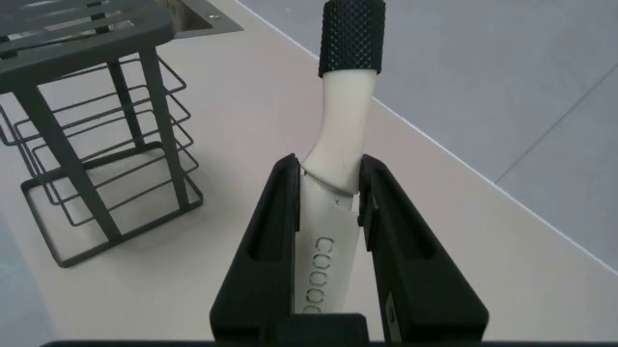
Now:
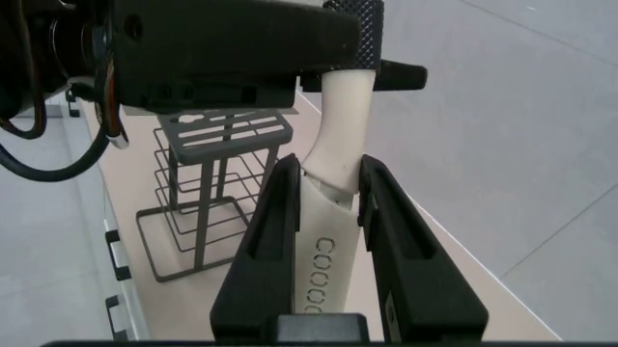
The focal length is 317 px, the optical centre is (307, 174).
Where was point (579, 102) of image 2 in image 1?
out of view
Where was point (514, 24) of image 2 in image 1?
out of view
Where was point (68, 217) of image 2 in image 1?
hidden
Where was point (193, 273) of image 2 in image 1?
[110, 247]
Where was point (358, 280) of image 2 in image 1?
hidden
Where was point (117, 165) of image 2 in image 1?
out of view
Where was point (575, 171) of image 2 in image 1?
[584, 36]
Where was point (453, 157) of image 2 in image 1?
[431, 50]
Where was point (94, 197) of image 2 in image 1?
hidden
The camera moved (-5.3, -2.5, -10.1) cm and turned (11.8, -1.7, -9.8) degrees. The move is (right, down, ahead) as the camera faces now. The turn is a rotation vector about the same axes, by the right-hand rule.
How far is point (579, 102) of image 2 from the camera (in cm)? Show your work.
Match in image 1: out of view, so can't triangulate
Depth ≈ 51.9 cm
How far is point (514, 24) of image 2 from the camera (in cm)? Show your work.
Match in image 1: out of view, so can't triangulate
Depth ≈ 57.1 cm
